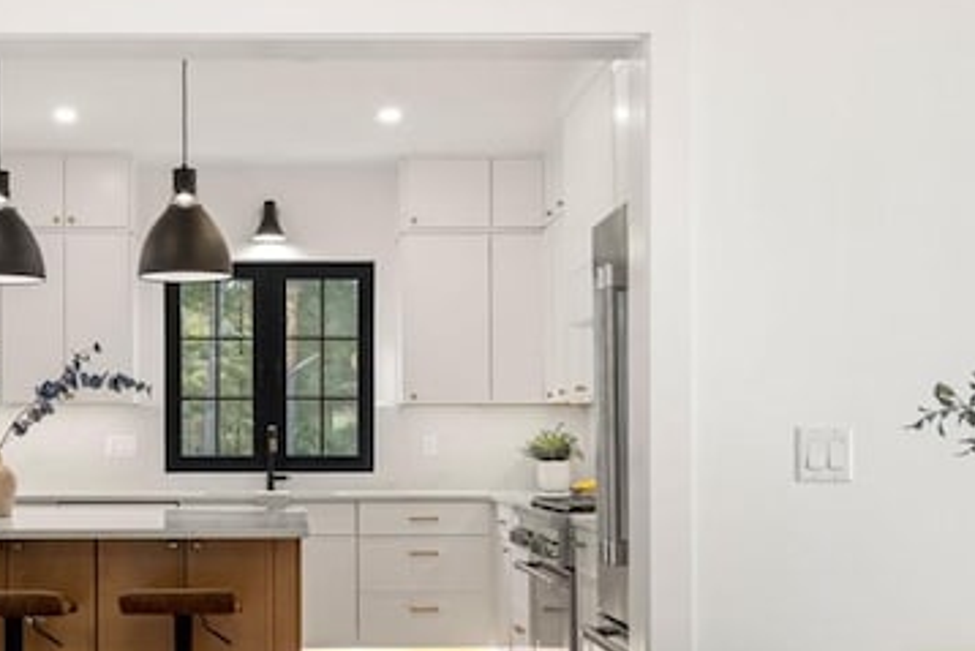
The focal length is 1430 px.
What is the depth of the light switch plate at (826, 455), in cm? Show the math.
Edge pixels: (793, 455), (851, 455)
True span ≈ 12.0 cm
Span in the image = 851 − 793 = 58 px
Distance = focal length × true span / span in the image = 1430 × 12.0 / 58 = 295.9 cm
